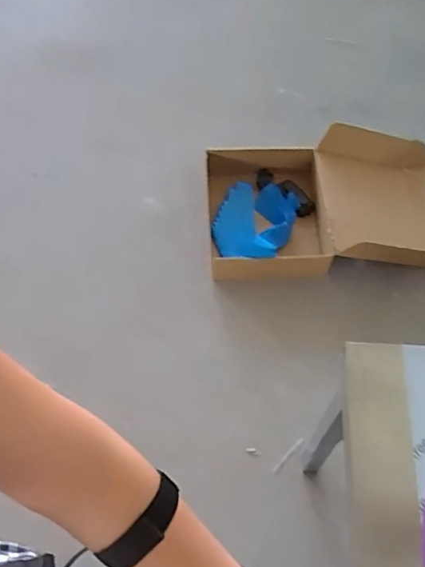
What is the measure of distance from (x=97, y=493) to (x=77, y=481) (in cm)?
1.6

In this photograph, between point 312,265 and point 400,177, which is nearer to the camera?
point 312,265

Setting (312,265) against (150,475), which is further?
(312,265)

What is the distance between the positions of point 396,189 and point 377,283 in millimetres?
284

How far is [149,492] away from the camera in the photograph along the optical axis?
0.342m

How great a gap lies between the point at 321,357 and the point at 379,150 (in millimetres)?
544

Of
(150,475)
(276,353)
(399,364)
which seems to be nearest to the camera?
(150,475)

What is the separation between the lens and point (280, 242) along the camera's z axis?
120.8cm

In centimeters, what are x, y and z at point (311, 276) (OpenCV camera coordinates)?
(22.6, -1.2, 113.2)

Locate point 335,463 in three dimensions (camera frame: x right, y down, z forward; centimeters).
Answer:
(23.2, 33.9, 91.3)

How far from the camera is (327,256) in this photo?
3.638 ft

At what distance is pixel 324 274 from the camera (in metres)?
1.131

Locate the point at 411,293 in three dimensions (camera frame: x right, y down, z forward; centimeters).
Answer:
(44.7, 2.6, 111.2)

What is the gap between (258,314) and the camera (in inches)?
44.78

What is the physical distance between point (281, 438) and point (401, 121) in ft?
2.992

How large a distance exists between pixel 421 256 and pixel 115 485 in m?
0.960

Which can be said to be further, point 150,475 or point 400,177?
point 400,177

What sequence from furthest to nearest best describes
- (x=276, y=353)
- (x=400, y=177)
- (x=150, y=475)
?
1. (x=400, y=177)
2. (x=276, y=353)
3. (x=150, y=475)

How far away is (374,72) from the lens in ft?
4.329

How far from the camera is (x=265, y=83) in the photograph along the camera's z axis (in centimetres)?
140.7

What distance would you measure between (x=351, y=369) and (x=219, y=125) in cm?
107.5

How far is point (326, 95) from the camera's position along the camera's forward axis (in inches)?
53.42

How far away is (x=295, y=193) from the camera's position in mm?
1258
